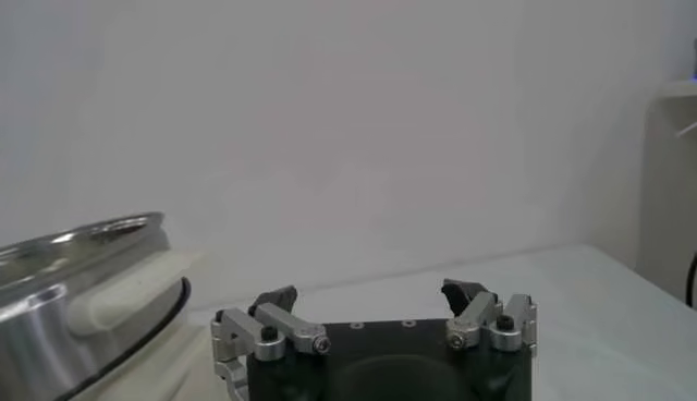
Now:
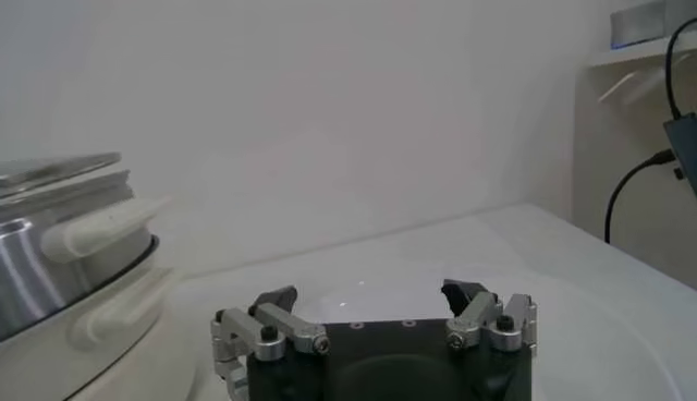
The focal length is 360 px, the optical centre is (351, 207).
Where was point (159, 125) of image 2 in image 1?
[201, 155]
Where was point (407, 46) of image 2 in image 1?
[456, 77]
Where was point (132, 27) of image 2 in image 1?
[179, 60]
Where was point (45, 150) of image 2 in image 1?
[95, 177]
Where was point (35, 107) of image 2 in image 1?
[88, 136]
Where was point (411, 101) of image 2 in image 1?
[458, 134]
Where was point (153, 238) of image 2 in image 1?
[184, 283]
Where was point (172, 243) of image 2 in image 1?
[209, 270]
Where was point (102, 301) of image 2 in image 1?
[133, 367]
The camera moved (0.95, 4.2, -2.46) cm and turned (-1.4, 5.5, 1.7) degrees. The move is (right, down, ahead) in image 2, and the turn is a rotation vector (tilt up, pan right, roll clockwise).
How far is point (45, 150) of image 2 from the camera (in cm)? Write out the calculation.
Same point in image 1: (95, 177)
Lens distortion: small
Without the rotation = (95, 177) rotated by (1.4, -5.5, -1.7) degrees = (37, 174)
Disparity in y = 174 - 150 = 24 px
Pixels from centre = 174 - 207 = -33 px
Depth = (focal length · move down - pixels from centre · move ahead) / disparity = (360 · 4.2 - (-33) · (-2.46)) / 24 = (1512 - 81.18) / 24 = 1430.82 / 24 = 59.6 cm
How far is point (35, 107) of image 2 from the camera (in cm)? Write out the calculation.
Same point in image 1: (88, 136)
Lens distortion: small
Without the rotation = (88, 136) rotated by (1.4, -5.5, -1.7) degrees = (27, 130)
Disparity in y = 130 - 107 = 23 px
Pixels from centre = 130 - 207 = -77 px
Depth = (focal length · move down - pixels from centre · move ahead) / disparity = (360 · 4.2 - (-77) · (-2.46)) / 23 = (1512 - 189.42) / 23 = 1322.58 / 23 = 57.5 cm
